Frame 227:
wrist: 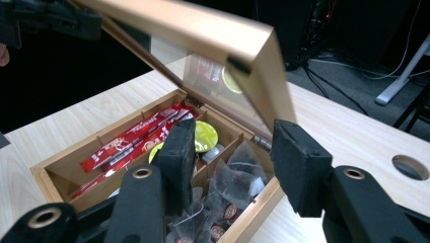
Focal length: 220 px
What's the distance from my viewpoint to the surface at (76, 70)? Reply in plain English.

Roughly 75.6 centimetres from the viewpoint.

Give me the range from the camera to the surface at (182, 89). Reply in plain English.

It's 37.3 centimetres away.

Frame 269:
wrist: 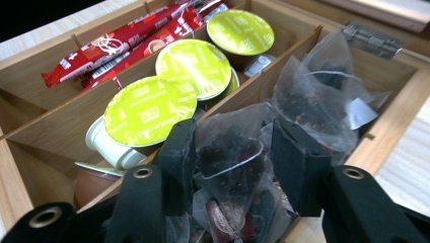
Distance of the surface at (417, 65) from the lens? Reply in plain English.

The camera is 13.6 centimetres from the surface at (417, 65).

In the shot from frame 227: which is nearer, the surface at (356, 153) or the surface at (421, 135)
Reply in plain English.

The surface at (356, 153) is closer.

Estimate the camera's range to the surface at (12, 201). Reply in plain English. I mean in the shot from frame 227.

The camera is 30.7 centimetres from the surface at (12, 201).

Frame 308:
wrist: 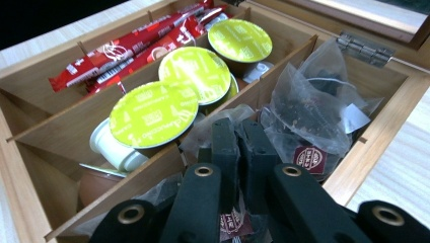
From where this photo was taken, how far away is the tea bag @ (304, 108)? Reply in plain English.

I'd estimate 13.4 centimetres.

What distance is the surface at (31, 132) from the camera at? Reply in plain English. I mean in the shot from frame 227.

About 40.6 centimetres from the camera.

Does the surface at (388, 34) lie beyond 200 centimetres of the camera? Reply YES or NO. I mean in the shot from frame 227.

NO

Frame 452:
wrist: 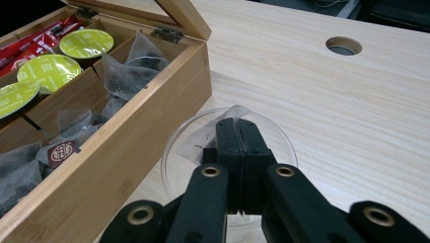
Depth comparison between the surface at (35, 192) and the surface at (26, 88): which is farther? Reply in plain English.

Looks like the surface at (26, 88).

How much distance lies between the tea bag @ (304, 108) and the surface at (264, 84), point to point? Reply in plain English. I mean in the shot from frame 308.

I'd say 3.4 centimetres.

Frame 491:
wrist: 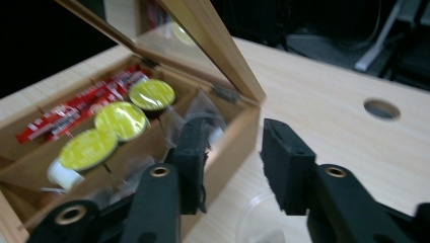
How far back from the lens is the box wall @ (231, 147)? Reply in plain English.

Somewhere near 22.4 centimetres.

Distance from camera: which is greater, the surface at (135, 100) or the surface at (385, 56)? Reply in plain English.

The surface at (385, 56) is further.

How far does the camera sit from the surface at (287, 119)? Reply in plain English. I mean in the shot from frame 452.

It's roughly 24.8 centimetres from the lens.

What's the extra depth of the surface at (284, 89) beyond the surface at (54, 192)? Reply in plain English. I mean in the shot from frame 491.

About 18.8 centimetres.

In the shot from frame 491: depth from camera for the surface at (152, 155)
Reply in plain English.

It's about 24.6 centimetres away.

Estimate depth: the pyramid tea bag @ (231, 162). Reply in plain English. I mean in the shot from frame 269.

The pyramid tea bag @ (231, 162) sits about 11.2 centimetres away.

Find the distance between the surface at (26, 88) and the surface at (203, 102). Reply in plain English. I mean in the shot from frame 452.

About 16.7 centimetres.

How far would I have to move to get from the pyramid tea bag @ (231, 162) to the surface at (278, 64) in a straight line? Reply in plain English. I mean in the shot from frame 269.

approx 7.7 centimetres

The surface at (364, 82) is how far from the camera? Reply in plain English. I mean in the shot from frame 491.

39.4 centimetres from the camera.

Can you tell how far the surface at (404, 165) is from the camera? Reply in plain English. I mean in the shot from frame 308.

That's 18.4 centimetres.

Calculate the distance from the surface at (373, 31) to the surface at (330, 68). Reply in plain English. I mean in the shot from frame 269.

It comes to 3.9 centimetres.

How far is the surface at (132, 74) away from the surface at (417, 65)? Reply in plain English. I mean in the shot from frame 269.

It's about 18.4 centimetres.

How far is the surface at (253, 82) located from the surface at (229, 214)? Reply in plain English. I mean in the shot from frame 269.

It comes to 7.9 centimetres.

